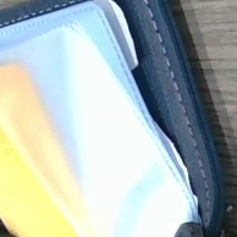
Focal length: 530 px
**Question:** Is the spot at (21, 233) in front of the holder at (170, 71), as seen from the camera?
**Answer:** no

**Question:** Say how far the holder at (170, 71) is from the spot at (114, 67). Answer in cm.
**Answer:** 1.5 centimeters

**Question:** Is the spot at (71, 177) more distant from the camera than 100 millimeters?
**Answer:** yes

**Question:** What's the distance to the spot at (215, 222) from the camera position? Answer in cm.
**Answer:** 13.9 centimeters

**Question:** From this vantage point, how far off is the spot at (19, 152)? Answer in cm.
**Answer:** 16.6 centimeters

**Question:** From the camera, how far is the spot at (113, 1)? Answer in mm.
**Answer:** 129 millimeters

